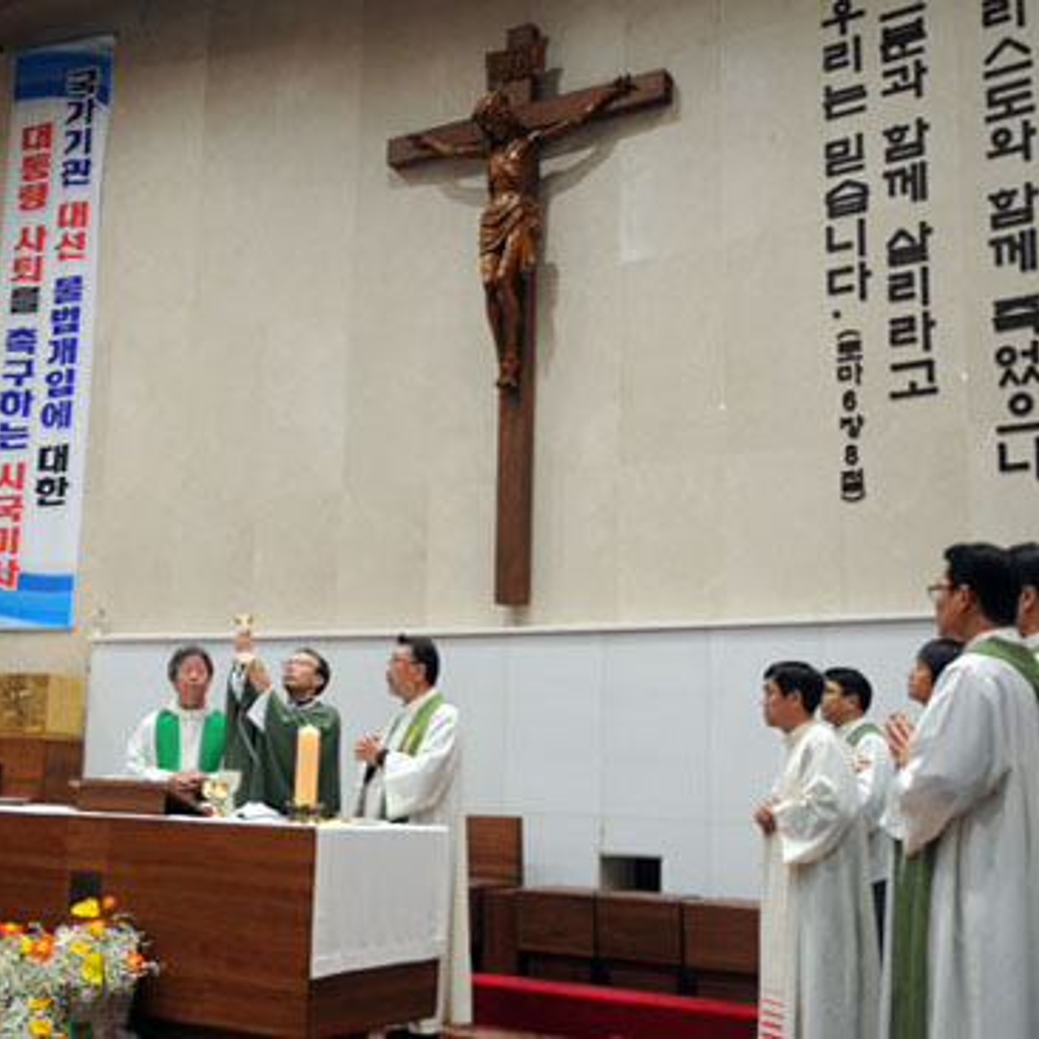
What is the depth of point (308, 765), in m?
5.371
